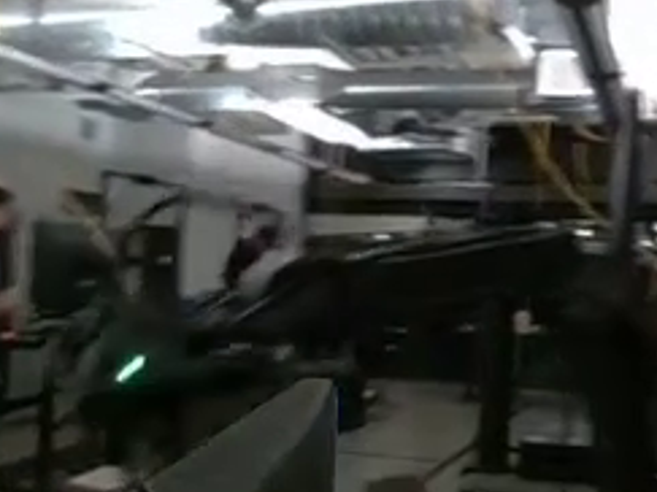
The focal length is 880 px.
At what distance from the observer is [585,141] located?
17.034 feet

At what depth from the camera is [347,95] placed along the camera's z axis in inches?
211.89

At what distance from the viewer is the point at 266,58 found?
5.031 m

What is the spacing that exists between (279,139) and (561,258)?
4.992 metres

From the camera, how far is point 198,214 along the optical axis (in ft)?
17.662

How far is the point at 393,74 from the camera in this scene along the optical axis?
206.07 inches

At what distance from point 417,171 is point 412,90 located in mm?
495

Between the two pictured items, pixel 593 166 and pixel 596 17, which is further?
pixel 593 166

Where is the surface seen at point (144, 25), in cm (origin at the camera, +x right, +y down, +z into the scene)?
(-96.1, -117.4, 480.3)

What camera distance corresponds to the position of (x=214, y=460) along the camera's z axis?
0.082 m

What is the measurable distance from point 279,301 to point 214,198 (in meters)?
4.980

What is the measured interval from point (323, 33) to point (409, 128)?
1.012 meters

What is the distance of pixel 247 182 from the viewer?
5530 mm

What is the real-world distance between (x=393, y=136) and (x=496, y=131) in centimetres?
63.7

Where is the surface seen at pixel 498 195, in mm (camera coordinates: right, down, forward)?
(1044, -304, 5248)

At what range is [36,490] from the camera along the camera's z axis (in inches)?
164.01

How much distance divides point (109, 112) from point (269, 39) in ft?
4.285

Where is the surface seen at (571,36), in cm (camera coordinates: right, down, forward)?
(97.8, -84.0, 341.8)

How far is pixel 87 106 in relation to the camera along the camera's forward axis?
5.568 meters
